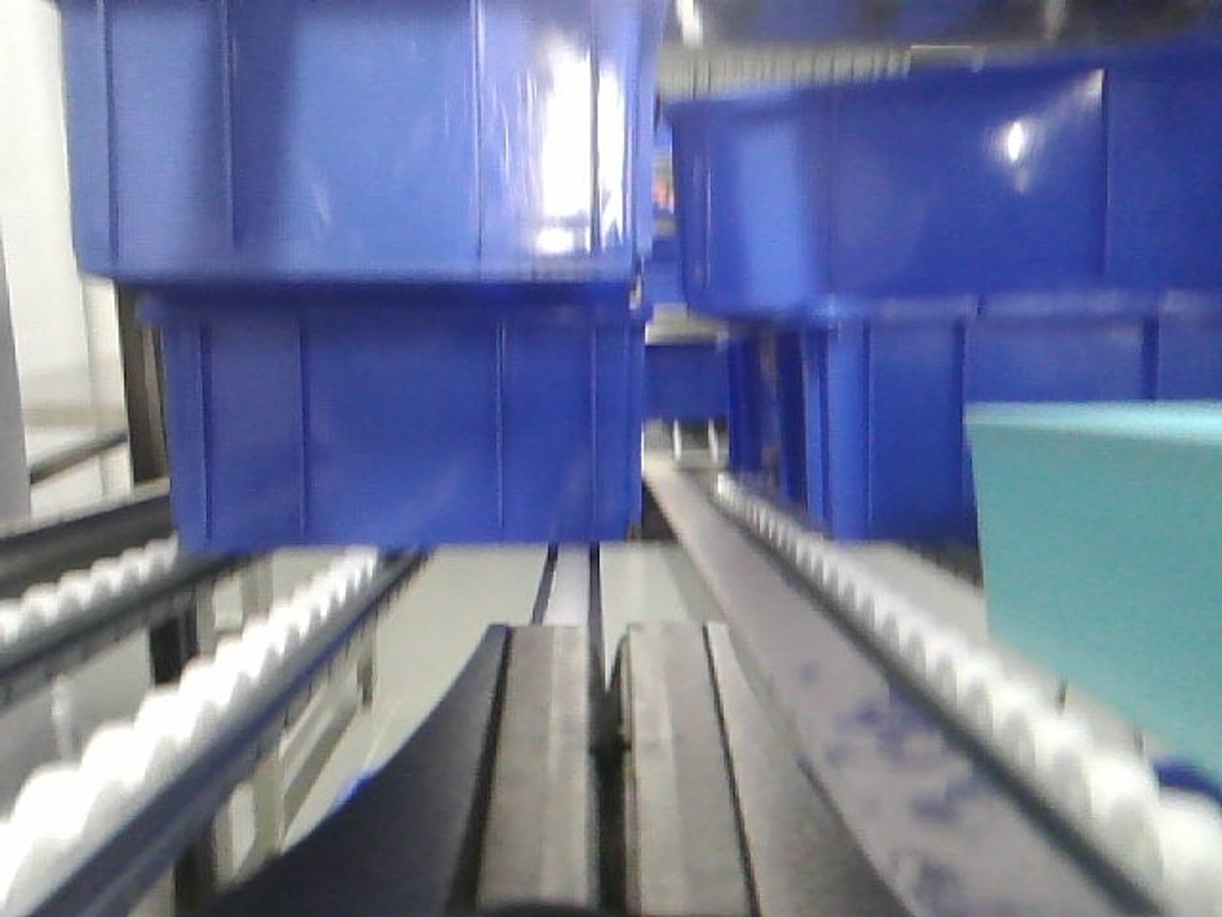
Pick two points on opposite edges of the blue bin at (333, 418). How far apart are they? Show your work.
True size ≈ 30.7 cm
Edges: (168, 420), (639, 416)
Size in pixels = √((639 - 168)² + (420 - 416)²) = 471 px
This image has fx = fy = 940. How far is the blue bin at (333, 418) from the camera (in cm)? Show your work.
Distance = focal length × true size / size in pixels = 940 × 30.7 / 471 = 61.3 cm
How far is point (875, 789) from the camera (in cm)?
28.1
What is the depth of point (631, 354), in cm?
61.4
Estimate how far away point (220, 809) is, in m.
0.338
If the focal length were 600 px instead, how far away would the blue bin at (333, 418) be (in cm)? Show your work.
Distance = focal length × true size / size in pixels = 600 × 30.7 / 471 = 39.1 cm
